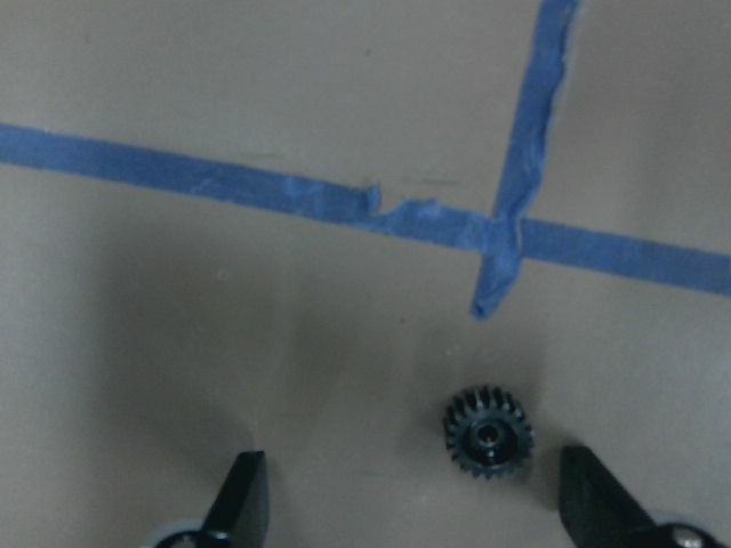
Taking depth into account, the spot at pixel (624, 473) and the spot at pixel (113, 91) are 16.6 cm apart.
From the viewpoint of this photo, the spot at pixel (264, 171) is 13.3 cm away.
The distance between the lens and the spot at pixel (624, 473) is 14.2 cm.
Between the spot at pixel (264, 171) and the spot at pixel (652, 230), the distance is 9.7 cm.
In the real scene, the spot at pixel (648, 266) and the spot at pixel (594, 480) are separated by 5.4 cm, point to point.
